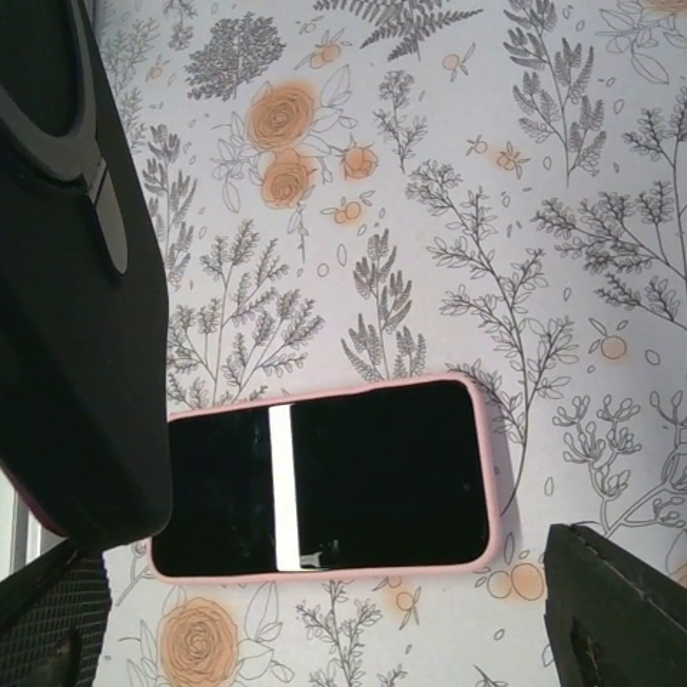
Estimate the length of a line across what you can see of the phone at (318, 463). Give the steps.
Physical size ~ 7.2 cm
Edge pixels: (314, 394), (326, 575)
Size in the image = sqrt((326 - 314)**2 + (575 - 394)**2) = 181 px
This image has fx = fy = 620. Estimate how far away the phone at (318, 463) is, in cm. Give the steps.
Depth = focal length * physical size / size in the image = 620 * 7.2 / 181 = 24.7 cm
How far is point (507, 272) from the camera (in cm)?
25.7
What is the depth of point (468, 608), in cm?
22.7
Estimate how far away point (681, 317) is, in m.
0.228
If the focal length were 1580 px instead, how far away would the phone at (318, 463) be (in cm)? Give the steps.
Depth = focal length * physical size / size in the image = 1580 * 7.2 / 181 = 62.9 cm
